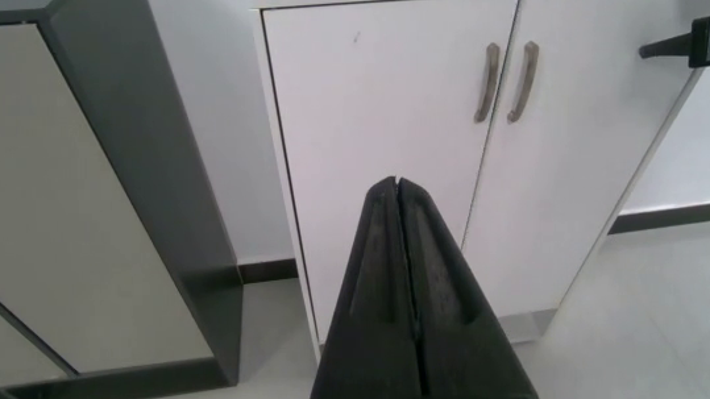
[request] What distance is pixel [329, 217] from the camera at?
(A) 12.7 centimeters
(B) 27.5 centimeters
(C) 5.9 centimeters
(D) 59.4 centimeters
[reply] (D)
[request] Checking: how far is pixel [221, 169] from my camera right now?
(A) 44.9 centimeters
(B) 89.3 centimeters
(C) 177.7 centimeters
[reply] (B)
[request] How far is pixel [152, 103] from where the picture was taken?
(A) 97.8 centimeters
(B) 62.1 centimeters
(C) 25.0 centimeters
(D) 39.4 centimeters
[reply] (B)
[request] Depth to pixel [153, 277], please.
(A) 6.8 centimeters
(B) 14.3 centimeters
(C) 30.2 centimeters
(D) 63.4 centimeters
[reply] (D)
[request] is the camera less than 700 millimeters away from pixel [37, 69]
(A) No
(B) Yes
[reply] (B)
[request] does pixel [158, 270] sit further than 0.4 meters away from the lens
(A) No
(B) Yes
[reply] (B)
